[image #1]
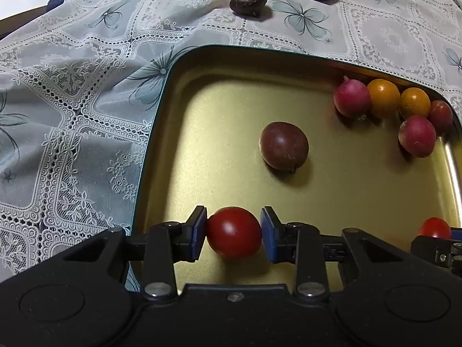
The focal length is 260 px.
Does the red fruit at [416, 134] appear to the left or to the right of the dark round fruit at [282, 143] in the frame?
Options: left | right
right
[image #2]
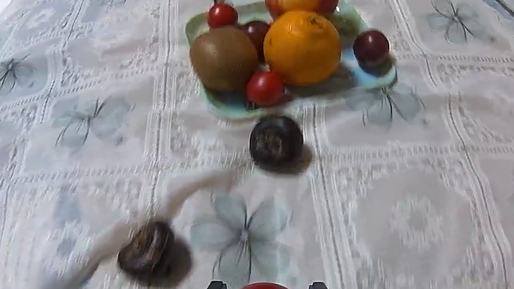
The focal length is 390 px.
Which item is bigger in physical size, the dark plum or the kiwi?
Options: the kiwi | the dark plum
the kiwi
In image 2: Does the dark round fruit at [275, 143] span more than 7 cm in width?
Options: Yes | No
No
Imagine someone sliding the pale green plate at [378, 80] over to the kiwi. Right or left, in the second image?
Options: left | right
left
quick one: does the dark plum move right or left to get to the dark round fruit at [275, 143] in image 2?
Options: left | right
left
